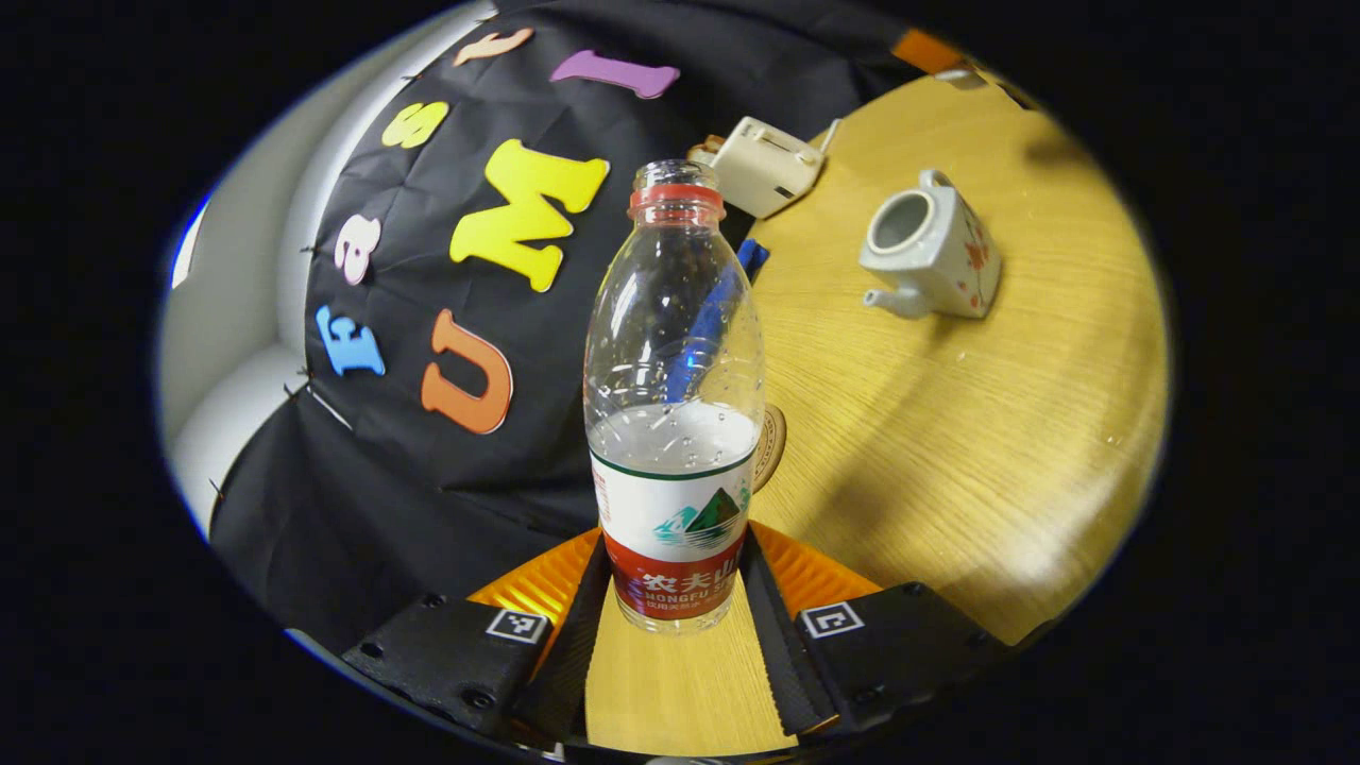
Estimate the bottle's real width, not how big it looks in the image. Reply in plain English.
About 5.5cm, judging by the image.
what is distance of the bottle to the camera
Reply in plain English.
Roughly 9.1cm from the viewpoint.
